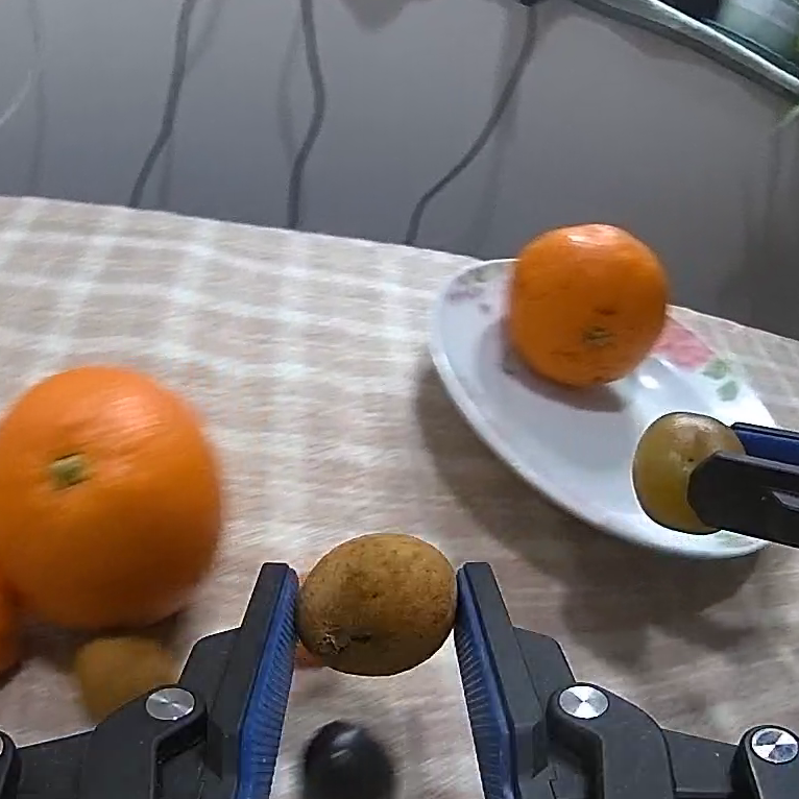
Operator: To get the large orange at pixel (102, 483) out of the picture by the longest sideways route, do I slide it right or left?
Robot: right
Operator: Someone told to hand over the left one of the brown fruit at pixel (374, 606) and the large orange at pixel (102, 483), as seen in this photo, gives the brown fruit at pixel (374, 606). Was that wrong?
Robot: yes
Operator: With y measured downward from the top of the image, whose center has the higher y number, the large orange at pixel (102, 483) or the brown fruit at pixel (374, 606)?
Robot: the brown fruit
